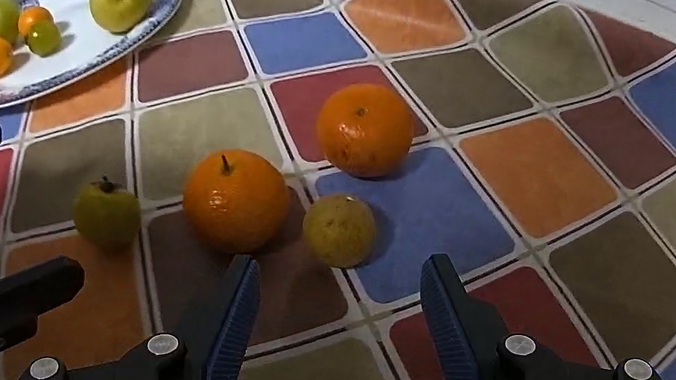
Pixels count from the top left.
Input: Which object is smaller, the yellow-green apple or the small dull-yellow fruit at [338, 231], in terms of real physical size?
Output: the small dull-yellow fruit
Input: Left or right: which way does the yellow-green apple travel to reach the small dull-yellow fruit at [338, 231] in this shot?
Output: right
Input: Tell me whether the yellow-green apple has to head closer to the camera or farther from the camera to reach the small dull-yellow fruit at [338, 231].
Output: closer
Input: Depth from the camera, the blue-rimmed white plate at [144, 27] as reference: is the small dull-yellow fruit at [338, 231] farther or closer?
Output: closer
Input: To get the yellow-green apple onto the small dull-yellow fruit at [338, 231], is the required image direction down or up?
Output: down
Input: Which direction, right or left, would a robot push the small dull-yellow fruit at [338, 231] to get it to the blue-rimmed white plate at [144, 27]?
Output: left
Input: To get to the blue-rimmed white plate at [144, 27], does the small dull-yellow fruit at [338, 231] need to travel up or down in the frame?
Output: up
